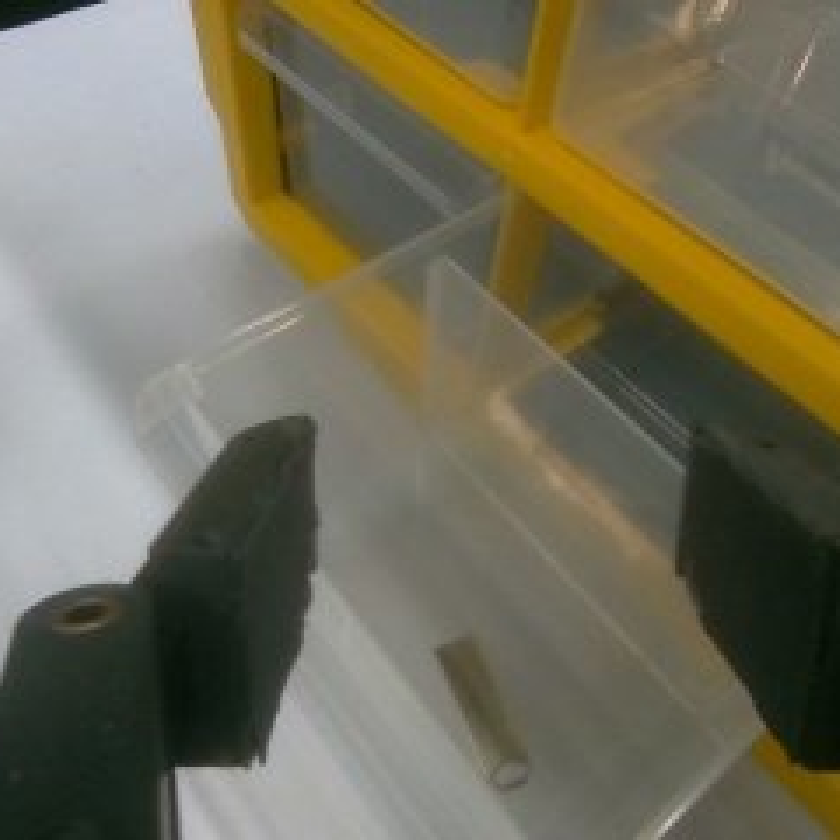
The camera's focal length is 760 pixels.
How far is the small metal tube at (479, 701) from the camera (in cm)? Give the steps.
Actual size ≈ 4.2 cm
Endpoints: (452, 640), (516, 784)
Size in the image = √((516 − 452)² + (784 − 640)²) = 158 px
Depth = focal length × actual size ÷ size in the image = 760 × 4.2 ÷ 158 = 20.2 cm
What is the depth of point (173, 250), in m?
0.310
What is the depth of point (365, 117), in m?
0.213
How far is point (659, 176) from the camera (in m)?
0.159
